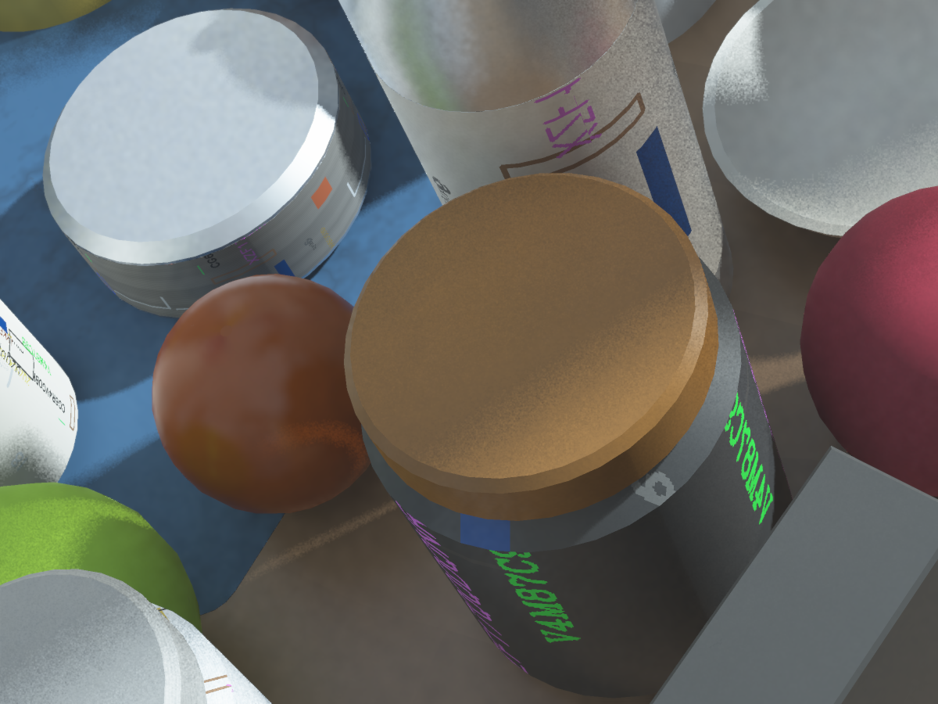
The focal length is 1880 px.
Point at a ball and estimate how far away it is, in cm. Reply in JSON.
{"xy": [260, 395], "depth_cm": 42.2}
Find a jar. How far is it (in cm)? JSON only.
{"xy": [567, 424], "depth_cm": 33.8}
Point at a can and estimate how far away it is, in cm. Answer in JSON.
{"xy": [207, 159], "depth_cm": 48.8}
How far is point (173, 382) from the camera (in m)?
0.431
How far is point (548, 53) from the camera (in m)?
0.361
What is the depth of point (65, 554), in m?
0.401
